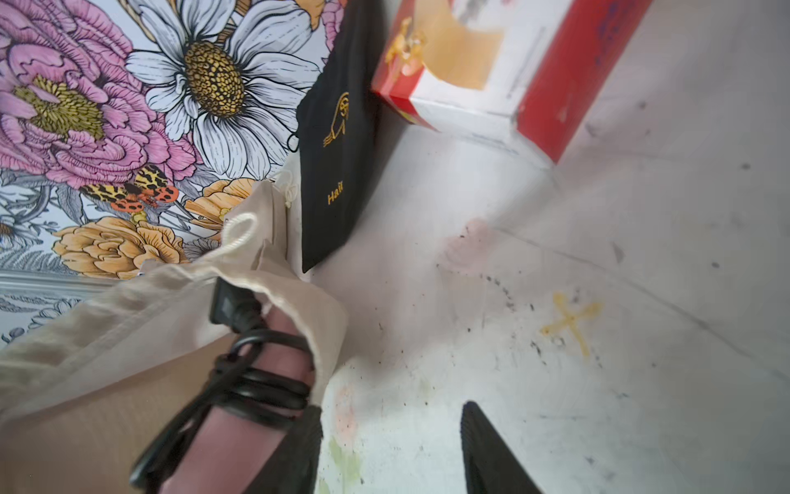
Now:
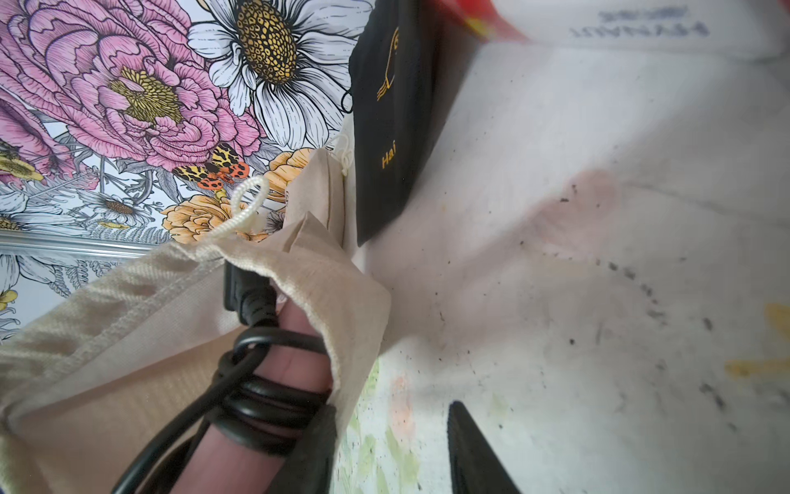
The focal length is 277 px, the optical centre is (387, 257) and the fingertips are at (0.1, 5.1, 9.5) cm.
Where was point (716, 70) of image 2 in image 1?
[529, 170]
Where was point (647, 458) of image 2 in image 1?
[510, 395]
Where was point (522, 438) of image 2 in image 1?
[441, 407]
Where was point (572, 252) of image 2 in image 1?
[467, 270]
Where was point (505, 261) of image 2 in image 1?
[427, 278]
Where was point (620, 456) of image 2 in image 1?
[497, 399]
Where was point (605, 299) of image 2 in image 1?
[485, 299]
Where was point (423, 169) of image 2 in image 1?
[365, 208]
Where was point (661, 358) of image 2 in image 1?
[513, 331]
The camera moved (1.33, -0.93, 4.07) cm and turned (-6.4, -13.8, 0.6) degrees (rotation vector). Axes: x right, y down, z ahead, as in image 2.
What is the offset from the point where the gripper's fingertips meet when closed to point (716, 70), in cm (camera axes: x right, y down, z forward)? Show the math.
In image 1: (529, 170)
Lens distortion: small
Corrected for the turn = (529, 170) rotated by (6.4, 13.8, -0.6) degrees = (636, 112)
Shift in x = 636 - 716 = -80 px
Pixels from centre = 636 - 387 = 249 px
Depth = (focal length * move right - pixels from centre * move ahead) / shift = (277 * 1.33 - 249 * 4.07) / (-80) = (368.41 - 1013.43) / (-80) = -645.02 / (-80) = 8.1 cm
Right of the camera ≈ 9.6 cm
Down from the camera ≈ -5.1 cm
Offset = (right, down, depth) - fingertips = (9.6, -5.1, 8.1) - (0.1, 5.1, 9.5) = (9.5, -10.2, -1.4) cm
Would the fingertips close on that exact spot? no
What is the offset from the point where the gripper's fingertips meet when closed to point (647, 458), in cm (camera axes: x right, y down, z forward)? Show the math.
In image 1: (510, 395)
Lens distortion: small
Corrected for the turn = (510, 395) rotated by (6.4, 13.8, -0.6) degrees = (593, 374)
Shift in y = 374 - 458 = -84 px
Pixels from centre = 374 - 257 = 117 px
Depth = (focal length * move down - pixels from centre * move ahead) / shift = (277 * (-0.93) - 117 * 4.07) / (-84) = (-257.61 - 476.19) / (-84) = -733.8 / (-84) = 8.7 cm
Right of the camera ≈ 8.3 cm
Down from the camera ≈ 5.9 cm
Offset = (right, down, depth) - fingertips = (8.3, 5.9, 8.7) - (0.1, 5.1, 9.5) = (8.2, 0.8, -0.8) cm
Would the fingertips close on that exact spot? no
